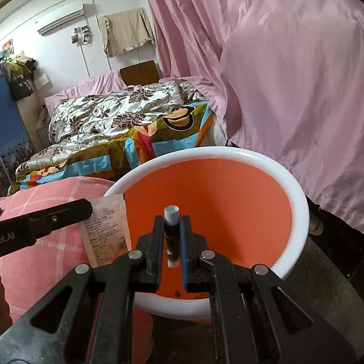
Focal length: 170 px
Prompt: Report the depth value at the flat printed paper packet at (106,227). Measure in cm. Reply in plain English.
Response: From the viewpoint of this photo, the flat printed paper packet at (106,227) is 15.3 centimeters away.

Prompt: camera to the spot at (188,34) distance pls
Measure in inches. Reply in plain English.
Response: Measured from the camera, the spot at (188,34) is 33.8 inches away.

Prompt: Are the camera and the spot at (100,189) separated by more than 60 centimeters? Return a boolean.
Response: False

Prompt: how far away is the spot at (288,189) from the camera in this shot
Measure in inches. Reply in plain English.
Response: Relative to the camera, the spot at (288,189) sits at a depth of 7.6 inches.

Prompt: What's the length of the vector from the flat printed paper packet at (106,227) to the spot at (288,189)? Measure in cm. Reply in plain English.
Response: The flat printed paper packet at (106,227) and the spot at (288,189) sit about 21.9 centimeters from each other.

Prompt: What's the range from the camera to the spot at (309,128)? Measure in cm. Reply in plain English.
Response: Along the camera's viewing axis, the spot at (309,128) is 26.5 centimeters out.

